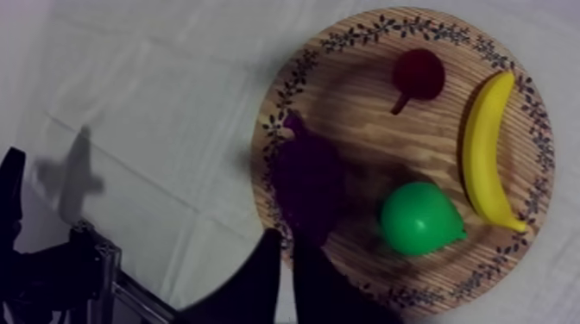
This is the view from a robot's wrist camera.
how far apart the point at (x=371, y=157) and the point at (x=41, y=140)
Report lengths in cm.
roughly 54.7 cm
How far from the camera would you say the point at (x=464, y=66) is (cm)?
roughly 28.5 cm
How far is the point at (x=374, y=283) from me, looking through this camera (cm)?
roughly 31.8 cm
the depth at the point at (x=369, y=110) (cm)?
roughly 31.6 cm
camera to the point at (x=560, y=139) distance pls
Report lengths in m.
roughly 0.266 m
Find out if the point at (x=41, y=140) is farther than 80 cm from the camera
no
